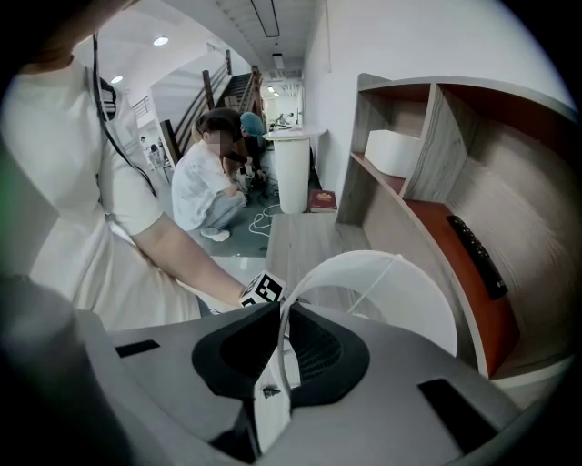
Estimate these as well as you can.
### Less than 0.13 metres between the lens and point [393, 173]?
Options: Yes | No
No

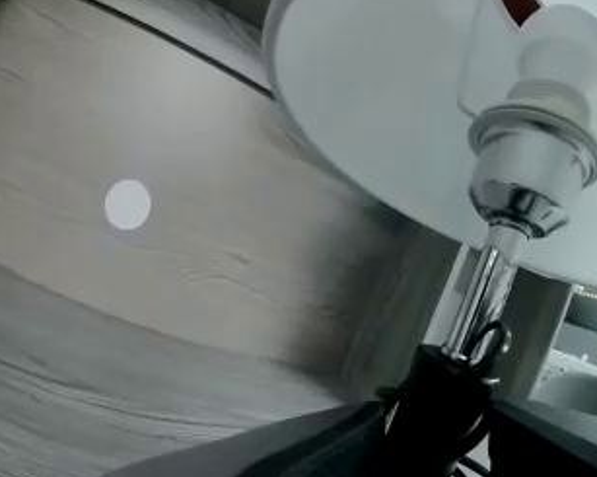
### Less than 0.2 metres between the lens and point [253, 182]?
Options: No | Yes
No

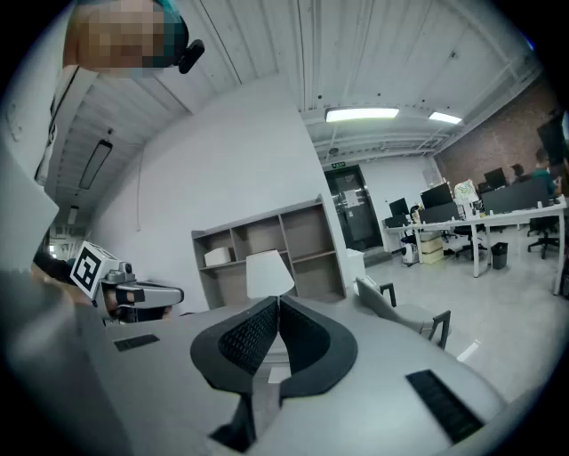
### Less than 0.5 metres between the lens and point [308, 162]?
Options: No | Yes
No

